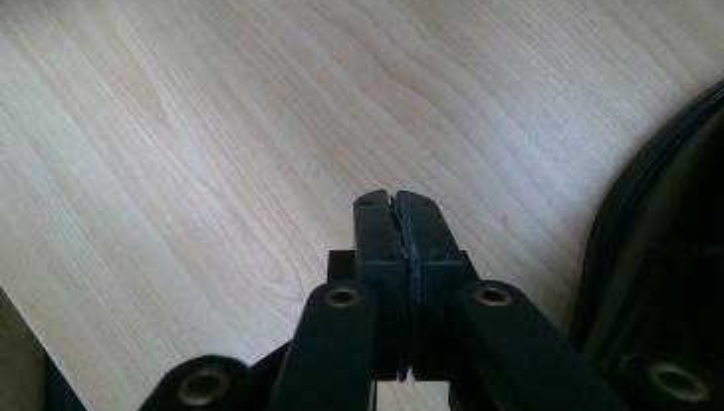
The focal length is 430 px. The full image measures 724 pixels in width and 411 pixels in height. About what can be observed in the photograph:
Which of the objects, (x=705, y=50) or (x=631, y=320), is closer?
(x=631, y=320)

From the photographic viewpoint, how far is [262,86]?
0.742ft

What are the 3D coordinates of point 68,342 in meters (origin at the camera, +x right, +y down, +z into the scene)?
(-0.150, 0.070, 0.219)

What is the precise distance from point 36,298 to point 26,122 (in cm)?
9.6

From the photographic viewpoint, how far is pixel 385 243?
0.286ft

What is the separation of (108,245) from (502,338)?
22.2cm

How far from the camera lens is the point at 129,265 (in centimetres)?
22.1

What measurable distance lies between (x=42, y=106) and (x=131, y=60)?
2.19 inches

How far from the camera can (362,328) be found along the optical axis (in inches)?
2.54

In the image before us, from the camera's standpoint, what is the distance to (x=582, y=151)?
0.215 metres

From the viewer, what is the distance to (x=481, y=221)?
0.214 m

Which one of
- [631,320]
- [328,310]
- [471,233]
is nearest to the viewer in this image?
[328,310]

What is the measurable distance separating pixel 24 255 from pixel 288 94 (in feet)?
0.536

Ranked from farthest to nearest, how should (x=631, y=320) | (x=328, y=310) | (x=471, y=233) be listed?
(x=471, y=233) → (x=631, y=320) → (x=328, y=310)

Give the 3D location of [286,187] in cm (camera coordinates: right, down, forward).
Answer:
(-3.9, -0.9, 22.1)

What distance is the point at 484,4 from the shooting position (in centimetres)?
22.4

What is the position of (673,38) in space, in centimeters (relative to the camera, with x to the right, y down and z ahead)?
(15.9, -8.5, 21.9)

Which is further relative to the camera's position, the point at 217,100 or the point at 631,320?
the point at 217,100

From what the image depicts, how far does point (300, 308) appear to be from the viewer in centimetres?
21.5

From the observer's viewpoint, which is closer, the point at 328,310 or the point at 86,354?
the point at 328,310

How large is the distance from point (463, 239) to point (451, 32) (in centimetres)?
10.8

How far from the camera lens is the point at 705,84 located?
21.6cm

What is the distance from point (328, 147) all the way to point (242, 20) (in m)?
0.086
